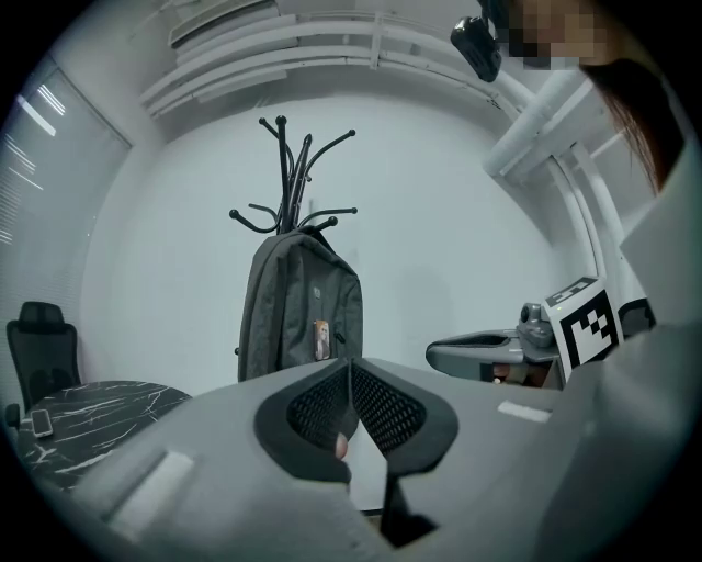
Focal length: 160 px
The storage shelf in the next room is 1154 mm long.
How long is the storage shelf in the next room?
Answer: The storage shelf in the next room is 1154 mm long.
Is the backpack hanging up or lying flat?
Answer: The backpack is hanging up.
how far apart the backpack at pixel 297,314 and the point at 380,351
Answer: Around 43.3 cm.
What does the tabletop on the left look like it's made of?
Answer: Marble or a marble-look material
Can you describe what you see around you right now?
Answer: I'm in a white-walled room, looking past my gripper at a dark grey backpack on a black coat stand. To the left are a black office chair and a dark, white-veined table with a phone on it. To the right is another gripper-like device with a black-and-white marker, and part of a person shows at the upper right.
